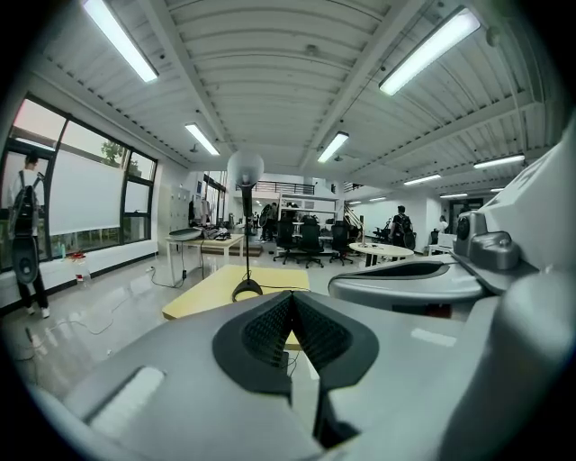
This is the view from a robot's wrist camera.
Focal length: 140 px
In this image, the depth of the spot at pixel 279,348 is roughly 0.085 m.
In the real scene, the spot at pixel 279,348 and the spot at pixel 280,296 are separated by 0.043 m, point to point.
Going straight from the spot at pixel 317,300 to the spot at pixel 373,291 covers 0.041 m.
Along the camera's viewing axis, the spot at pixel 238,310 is 0.077 m out.
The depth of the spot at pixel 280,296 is 0.099 m.
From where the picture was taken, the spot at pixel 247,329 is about 0.064 m away.
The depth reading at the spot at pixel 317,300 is 0.094 m.
